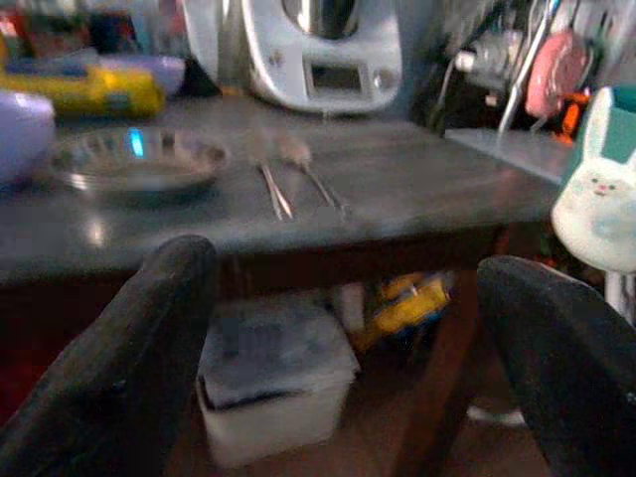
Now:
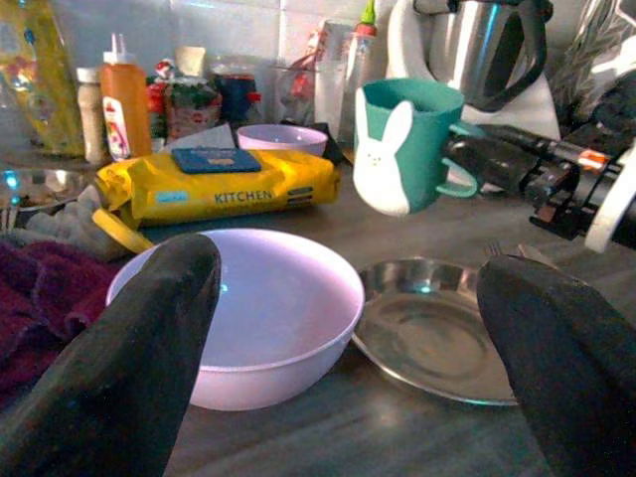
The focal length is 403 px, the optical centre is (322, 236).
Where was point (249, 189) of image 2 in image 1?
[65, 89]
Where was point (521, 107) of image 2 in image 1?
[366, 39]
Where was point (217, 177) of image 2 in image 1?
[37, 79]
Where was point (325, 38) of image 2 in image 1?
out of view
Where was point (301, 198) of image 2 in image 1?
[120, 101]
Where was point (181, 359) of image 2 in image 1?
on the gripper
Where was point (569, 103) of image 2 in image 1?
[440, 43]
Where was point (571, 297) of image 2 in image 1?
on the gripper
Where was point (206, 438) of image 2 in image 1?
out of view
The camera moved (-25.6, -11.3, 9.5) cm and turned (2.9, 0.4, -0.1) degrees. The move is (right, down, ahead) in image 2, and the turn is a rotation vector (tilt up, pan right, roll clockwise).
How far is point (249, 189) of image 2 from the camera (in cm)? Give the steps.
Match in image 1: (65, 89)
Lens distortion: small
Corrected for the turn = (65, 89) rotated by (-2.9, -0.4, 0.1) degrees = (66, 111)
Parallax in x = 66 - 249 = -183 px
Pixels from centre = 66 - 322 = -256 px
Depth = (focal length * move right - pixels from centre * move ahead) / parallax = (403 * (-25.6) - (-256) * 9.5) / (-183) = (-10316.8 - (-2432)) / (-183) = -7884.8 / (-183) = 43.1 cm
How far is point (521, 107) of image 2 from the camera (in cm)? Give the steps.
Match in image 1: (366, 39)
Lens distortion: small
Corrected for the turn = (366, 39) rotated by (-2.9, -0.4, 0.1) degrees = (362, 64)
Parallax in x = 362 - 521 = -159 px
Pixels from centre = 362 - 322 = 40 px
Depth = (focal length * move right - pixels from centre * move ahead) / parallax = (403 * (-25.6) - 40 * 9.5) / (-159) = (-10316.8 - 380) / (-159) = -10696.8 / (-159) = 67.3 cm
